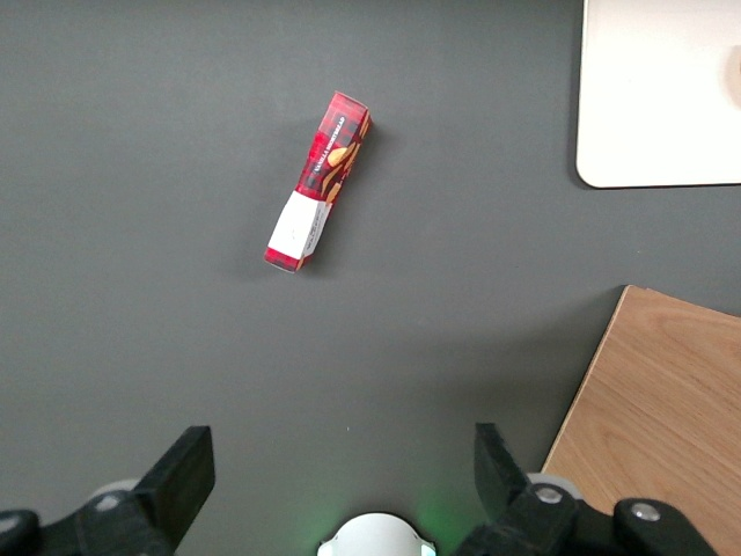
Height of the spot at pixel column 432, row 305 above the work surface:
0.00 meters
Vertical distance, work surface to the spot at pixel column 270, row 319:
0.00 meters
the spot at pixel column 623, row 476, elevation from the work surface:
0.16 meters
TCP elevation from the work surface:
0.47 meters
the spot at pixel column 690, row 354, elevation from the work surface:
0.17 meters
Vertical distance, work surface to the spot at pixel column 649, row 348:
0.11 meters
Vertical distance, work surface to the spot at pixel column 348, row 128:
0.10 meters
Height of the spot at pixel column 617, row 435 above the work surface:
0.12 meters
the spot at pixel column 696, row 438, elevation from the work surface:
0.22 meters
